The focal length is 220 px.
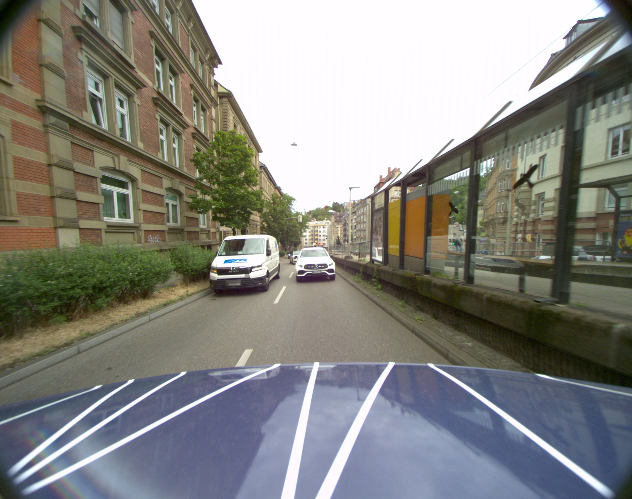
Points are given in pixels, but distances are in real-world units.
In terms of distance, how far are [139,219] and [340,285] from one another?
375 inches

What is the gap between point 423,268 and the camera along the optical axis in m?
4.52

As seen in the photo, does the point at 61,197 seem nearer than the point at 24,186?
No

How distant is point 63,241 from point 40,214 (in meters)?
0.90

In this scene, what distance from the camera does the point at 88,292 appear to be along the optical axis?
4.19 meters

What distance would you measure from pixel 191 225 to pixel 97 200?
6.55 meters

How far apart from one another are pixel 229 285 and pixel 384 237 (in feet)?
17.5

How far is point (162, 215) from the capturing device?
458 inches

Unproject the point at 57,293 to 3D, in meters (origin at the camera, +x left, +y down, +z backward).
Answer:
(4.40, 0.71, -3.76)

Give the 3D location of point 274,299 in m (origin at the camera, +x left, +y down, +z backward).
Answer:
(1.46, 1.62, -7.64)

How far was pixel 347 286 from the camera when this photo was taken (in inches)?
367

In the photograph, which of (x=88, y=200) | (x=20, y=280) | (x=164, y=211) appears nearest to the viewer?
(x=20, y=280)

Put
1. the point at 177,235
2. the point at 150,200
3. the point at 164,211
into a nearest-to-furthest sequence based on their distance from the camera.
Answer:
the point at 150,200
the point at 164,211
the point at 177,235

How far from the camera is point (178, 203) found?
1351 cm

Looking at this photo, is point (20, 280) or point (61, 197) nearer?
point (20, 280)

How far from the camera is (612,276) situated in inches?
291

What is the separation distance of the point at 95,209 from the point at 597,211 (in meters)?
29.5

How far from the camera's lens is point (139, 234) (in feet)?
33.0

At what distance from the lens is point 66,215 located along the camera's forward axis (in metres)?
6.93

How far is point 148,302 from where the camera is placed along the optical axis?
6.32 m

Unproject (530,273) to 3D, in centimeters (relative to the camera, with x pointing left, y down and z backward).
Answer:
(-259, 26, -269)

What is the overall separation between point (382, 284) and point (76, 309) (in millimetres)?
7029
